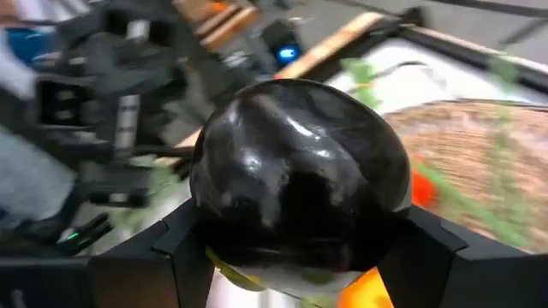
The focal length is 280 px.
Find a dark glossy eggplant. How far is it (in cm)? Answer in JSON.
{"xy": [300, 174], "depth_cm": 6.4}
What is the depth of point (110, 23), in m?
0.236
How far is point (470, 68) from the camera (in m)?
0.427
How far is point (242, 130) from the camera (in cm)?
6.8
